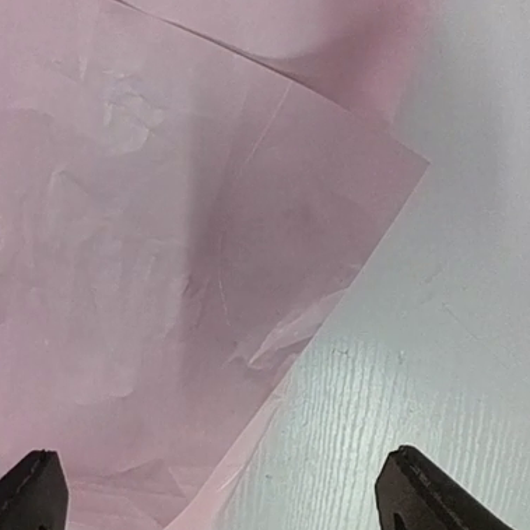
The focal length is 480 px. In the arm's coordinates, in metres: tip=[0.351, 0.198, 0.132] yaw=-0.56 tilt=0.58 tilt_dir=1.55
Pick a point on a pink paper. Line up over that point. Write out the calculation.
Pink paper: pixel (167, 203)
Where the gripper would land: (316, 351)
Gap right in the image: about -0.046 m
Gap up in the image: about 0.067 m
Image right, in the arm's axes = (cos(yaw), sin(yaw)) = (cos(-0.56), sin(-0.56)) = (0.847, -0.531)
Image up, in the arm's axes = (-sin(yaw), cos(yaw)) = (0.531, 0.847)
Move = gap right * image right + gap up * image up = -0.046 * (0.847, -0.531) + 0.067 * (0.531, 0.847) = (-0.003, 0.081) m
Target = tip + move = (0.351, 0.198) + (-0.003, 0.081) = (0.348, 0.279) m
Length of the move = sqrt((-0.003)^2 + 0.081^2) = 0.081 m
Lined up to begin with (within 0.02 m)? 0.081 >= 0.02, so no
